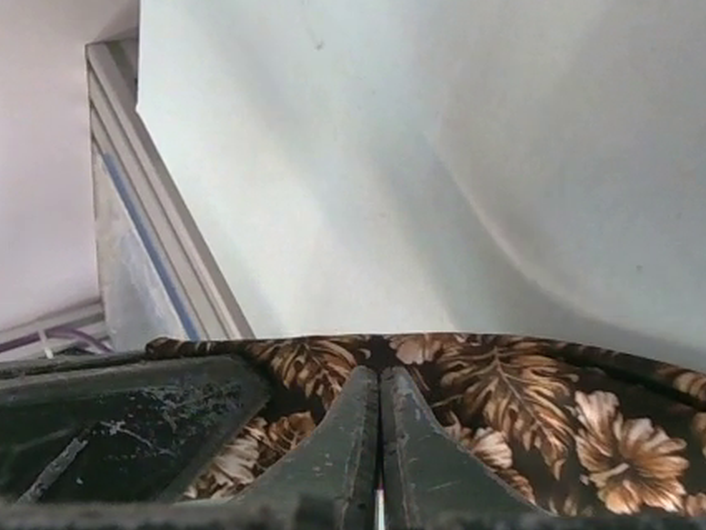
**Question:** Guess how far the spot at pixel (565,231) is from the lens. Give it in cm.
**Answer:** 14.4

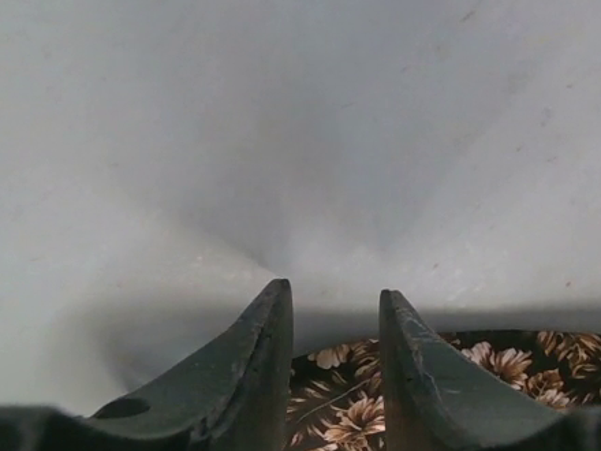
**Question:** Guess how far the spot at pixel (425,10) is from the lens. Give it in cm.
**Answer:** 12.9

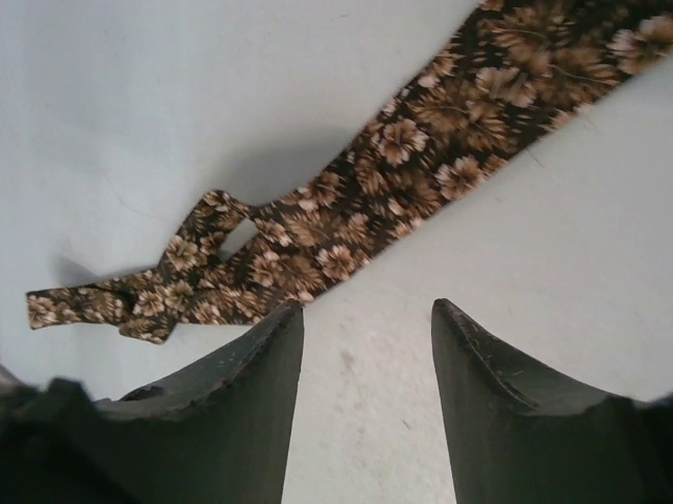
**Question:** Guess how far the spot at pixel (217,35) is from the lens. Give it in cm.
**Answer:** 30.6

